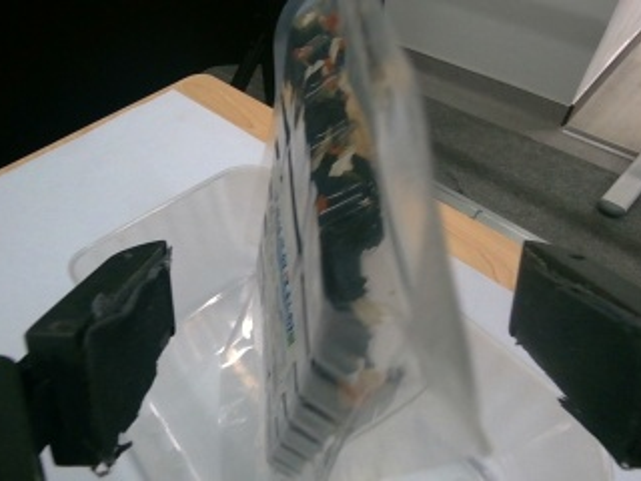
### Find the distance between the point at (37,243) and the camera.
34.4 centimeters.

### From this vantage point, how far off is the point at (25,283)?
31.9 centimeters.

### Determine whether the point at (491,393) or the point at (249,249) is closer to the camera.
The point at (491,393).

### Which is at less depth: the point at (245,127) or the point at (3,109)?
The point at (245,127).

### the camera and the point at (383,451) less than 50 centimeters apart? (yes/no)
Yes.

